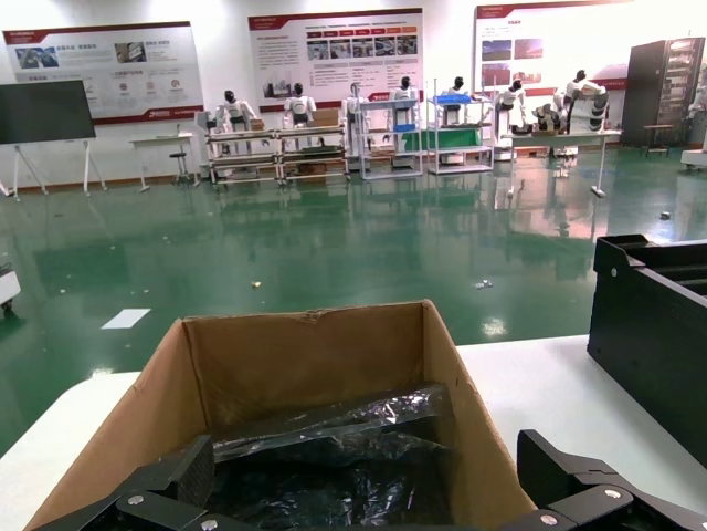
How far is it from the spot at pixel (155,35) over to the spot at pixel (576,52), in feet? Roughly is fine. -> 22
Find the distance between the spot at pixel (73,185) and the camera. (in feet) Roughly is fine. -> 22
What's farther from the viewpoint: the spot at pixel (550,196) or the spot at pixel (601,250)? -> spot at pixel (550,196)
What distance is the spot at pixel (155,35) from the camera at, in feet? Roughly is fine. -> 21
